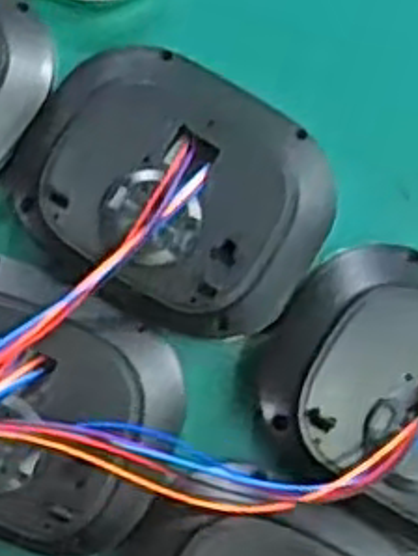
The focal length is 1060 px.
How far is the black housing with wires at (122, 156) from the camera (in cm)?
48.4
